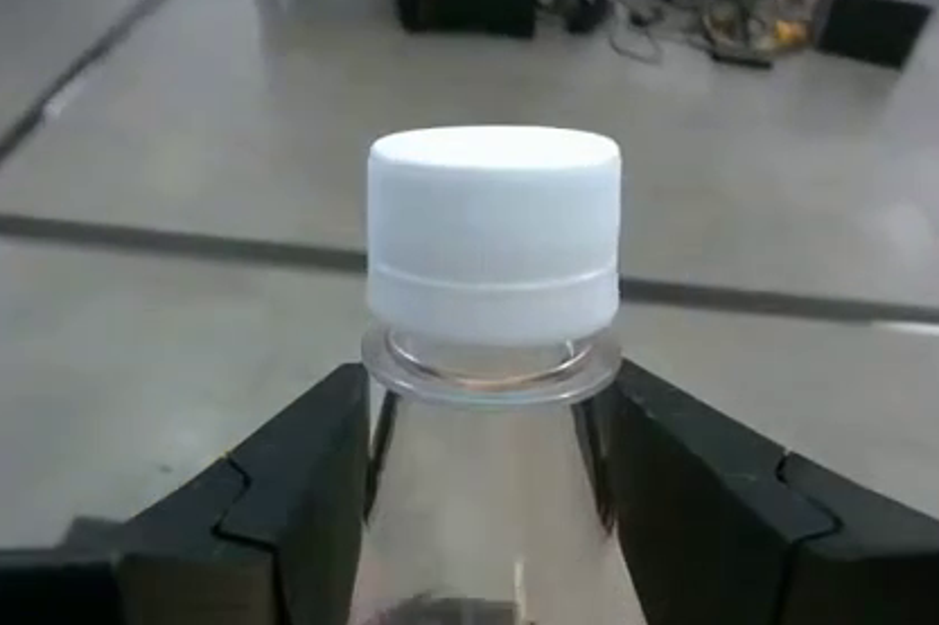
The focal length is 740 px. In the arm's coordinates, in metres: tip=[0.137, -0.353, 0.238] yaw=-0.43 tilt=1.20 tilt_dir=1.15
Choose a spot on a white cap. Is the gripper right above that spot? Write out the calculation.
White cap: pixel (493, 199)
Where the gripper would land: (498, 400)
Offset right in the image: about -0.001 m
Offset up in the image: about 0.007 m
Image right, in the arm's axes = (cos(yaw), sin(yaw)) = (cos(-0.43), sin(-0.43)) = (0.909, -0.417)
Image up, in the arm's axes = (-sin(yaw), cos(yaw)) = (0.417, 0.909)
Move = offset right * image right + offset up * image up = -0.001 * (0.909, -0.417) + 0.007 * (0.417, 0.909) = (0.002, 0.007) m
Target = tip + move = (0.137, -0.353) + (0.002, 0.007) = (0.139, -0.346) m
Distance to move = sqrt(0.002^2 + 0.007^2) = 0.007 m
Lined up (within 0.02 m)? 0.007 < 0.02, so yes
